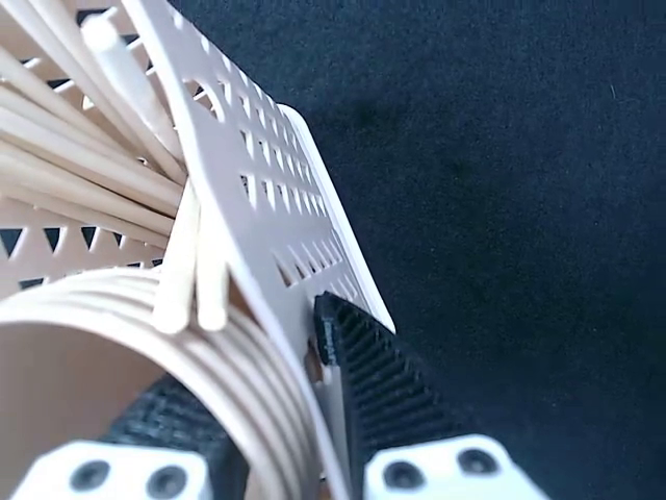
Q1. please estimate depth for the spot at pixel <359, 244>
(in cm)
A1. 21.3 cm

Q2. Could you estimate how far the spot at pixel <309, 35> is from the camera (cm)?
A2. 20.6 cm

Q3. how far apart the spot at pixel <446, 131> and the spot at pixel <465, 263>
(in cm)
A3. 5.8 cm

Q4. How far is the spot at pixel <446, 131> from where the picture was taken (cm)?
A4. 20.5 cm

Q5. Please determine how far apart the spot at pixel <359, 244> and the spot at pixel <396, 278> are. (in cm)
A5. 2.3 cm

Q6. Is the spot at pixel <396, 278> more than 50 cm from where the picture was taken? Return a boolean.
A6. false

